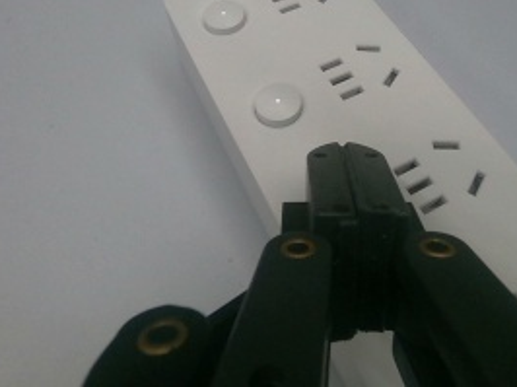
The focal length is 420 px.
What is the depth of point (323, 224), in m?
0.068
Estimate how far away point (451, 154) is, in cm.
12.0
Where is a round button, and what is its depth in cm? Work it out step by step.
Position in the image: (278, 100)
Edge pixels: (255, 105), (302, 105)
Span in the image = 302 - 255 = 47 px
Actual span: about 1.4 cm
Depth = focal length * actual span / span in the image = 420 * 1.4 / 47 = 12.5 cm
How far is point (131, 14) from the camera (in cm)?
19.2
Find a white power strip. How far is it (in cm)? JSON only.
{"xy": [310, 72], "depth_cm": 13.4}
